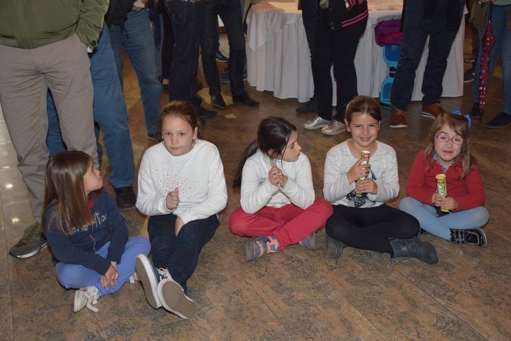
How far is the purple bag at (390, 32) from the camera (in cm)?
452.3
